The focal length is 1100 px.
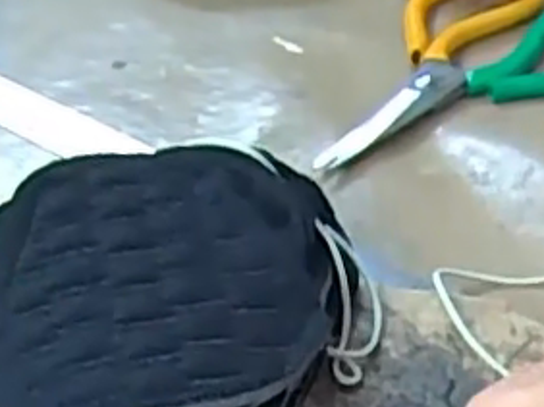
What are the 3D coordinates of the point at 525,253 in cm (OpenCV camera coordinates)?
(9.3, 1.8, 41.5)

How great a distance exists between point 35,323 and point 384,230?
16.3cm

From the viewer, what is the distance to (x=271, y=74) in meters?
0.49

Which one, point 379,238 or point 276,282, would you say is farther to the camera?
point 379,238

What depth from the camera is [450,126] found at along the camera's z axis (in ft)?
1.54

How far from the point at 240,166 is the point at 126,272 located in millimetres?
65

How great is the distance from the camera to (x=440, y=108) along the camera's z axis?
47.5 centimetres

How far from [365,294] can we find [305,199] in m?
0.04

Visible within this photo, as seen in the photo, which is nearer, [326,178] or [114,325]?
[114,325]

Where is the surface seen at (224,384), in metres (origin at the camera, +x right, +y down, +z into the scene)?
(-0.012, 0.046, 0.280)

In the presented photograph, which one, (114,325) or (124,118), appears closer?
(114,325)

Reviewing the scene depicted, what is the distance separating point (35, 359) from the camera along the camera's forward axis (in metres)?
0.29

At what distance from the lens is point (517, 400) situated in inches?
9.65

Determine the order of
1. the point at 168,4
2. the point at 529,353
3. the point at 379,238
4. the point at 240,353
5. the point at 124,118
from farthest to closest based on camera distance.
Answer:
1. the point at 168,4
2. the point at 124,118
3. the point at 379,238
4. the point at 529,353
5. the point at 240,353

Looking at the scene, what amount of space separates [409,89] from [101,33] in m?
0.14

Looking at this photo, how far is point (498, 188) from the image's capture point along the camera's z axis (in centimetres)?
44.3

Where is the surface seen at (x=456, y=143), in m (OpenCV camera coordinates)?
(0.075, -0.025, 0.460)

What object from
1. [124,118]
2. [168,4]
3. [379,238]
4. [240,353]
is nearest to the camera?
[240,353]

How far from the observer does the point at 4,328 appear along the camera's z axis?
0.30 metres

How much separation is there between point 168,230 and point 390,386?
82 mm

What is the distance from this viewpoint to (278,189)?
356 mm

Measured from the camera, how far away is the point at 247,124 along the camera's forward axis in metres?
0.47

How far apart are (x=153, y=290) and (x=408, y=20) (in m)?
0.26
